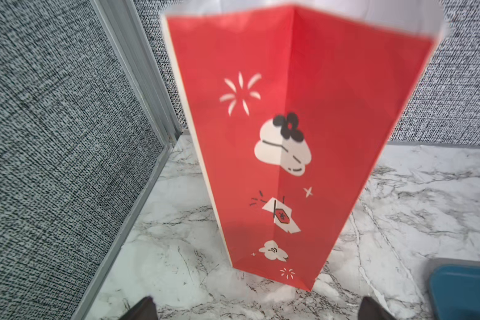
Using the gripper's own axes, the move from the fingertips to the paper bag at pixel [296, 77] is 0.8 inches to the right, 3.5 inches up and 1.6 inches forward.
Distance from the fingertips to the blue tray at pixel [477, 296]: 11.5 inches.
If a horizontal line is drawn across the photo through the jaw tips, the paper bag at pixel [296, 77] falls above it.
